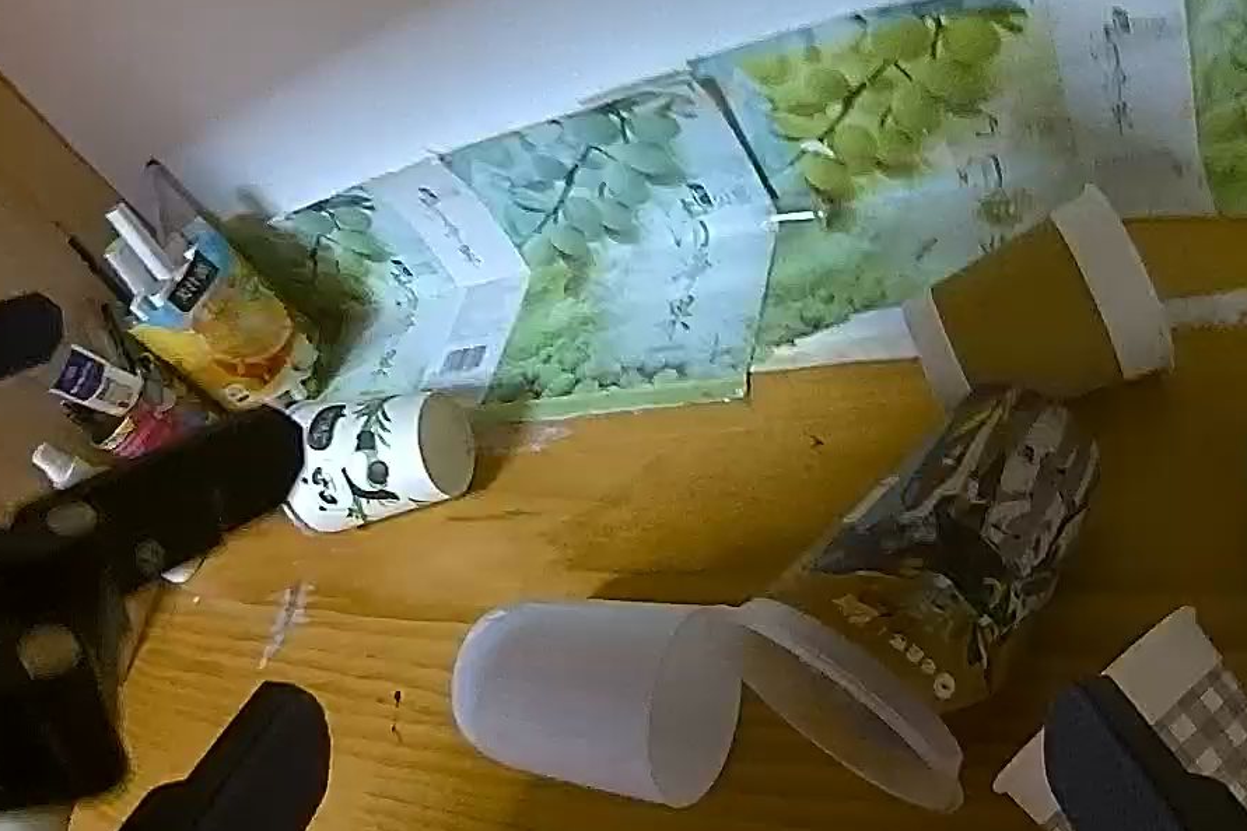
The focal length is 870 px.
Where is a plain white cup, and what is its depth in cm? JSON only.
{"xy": [602, 695], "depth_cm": 25.7}
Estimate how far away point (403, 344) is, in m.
0.524
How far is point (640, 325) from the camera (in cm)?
43.0
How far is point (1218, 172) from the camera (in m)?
0.319
